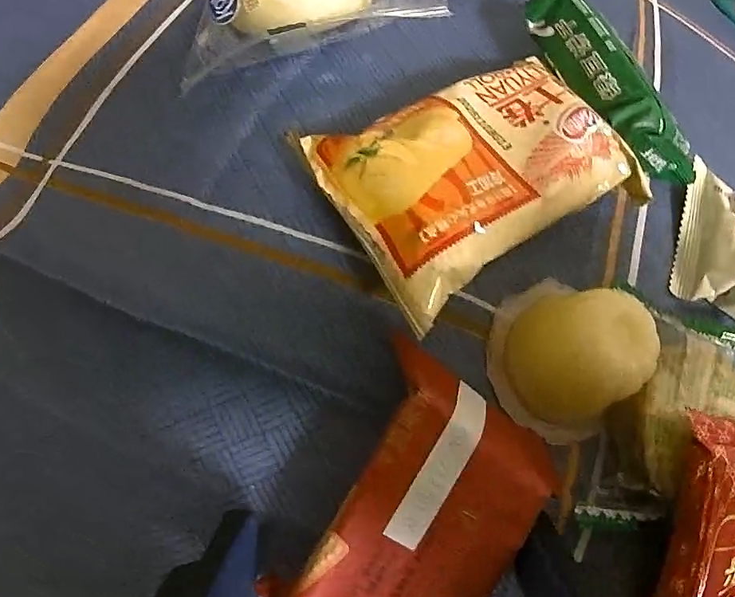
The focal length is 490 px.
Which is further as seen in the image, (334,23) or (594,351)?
(334,23)

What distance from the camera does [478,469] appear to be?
0.100 metres

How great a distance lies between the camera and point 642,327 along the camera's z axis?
10.5cm

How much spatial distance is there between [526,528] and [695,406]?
6.5 centimetres

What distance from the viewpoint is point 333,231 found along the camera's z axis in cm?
14.1

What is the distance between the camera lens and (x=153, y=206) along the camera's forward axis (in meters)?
0.139

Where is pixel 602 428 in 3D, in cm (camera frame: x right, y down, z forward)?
(7.0, 3.6, 12.9)

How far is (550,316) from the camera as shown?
0.115 metres

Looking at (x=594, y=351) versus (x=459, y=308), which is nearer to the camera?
(x=594, y=351)

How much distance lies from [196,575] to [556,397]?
94 mm

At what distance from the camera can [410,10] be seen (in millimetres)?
139

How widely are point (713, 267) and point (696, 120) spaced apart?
0.086 m

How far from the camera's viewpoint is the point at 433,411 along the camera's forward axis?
0.103 m

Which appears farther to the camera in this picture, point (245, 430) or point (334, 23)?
point (334, 23)

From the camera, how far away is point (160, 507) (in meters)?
0.111

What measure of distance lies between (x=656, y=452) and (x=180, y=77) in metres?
0.195

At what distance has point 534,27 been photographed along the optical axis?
0.156 metres

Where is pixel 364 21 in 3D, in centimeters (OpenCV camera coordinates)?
(-0.2, -9.5, 14.8)

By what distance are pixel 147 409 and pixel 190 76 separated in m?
0.115

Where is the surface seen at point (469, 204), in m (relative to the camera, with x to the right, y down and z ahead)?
(0.024, -0.023, 0.113)

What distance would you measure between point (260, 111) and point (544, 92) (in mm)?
89
